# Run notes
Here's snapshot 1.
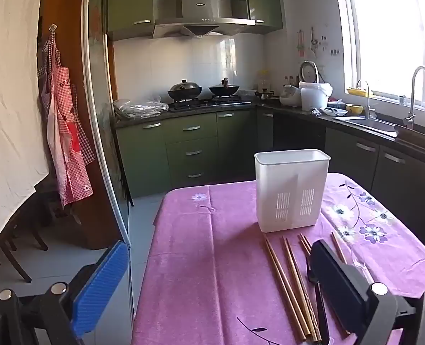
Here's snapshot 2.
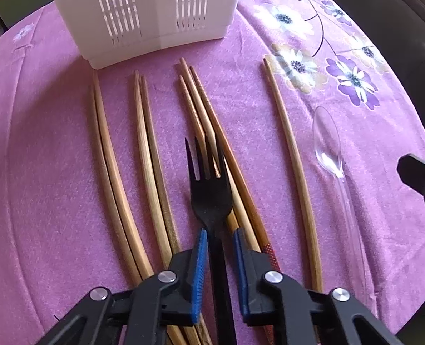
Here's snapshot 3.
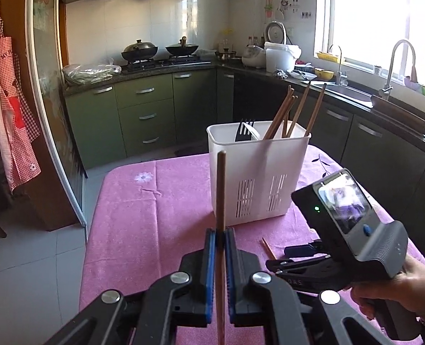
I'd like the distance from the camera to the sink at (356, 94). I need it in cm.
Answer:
107.7cm
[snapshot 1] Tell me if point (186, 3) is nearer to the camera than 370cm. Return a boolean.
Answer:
true
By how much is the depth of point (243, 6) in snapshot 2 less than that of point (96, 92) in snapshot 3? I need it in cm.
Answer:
121.0cm
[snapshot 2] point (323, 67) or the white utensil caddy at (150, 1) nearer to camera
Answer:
the white utensil caddy at (150, 1)
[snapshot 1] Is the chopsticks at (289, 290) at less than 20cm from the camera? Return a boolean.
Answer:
false
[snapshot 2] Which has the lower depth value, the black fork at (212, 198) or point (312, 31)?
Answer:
the black fork at (212, 198)
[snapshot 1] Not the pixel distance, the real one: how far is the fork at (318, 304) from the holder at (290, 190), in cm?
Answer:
21.5cm
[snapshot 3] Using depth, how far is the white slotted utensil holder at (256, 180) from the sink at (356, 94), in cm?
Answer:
122.4cm
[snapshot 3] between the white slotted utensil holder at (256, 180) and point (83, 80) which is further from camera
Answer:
point (83, 80)
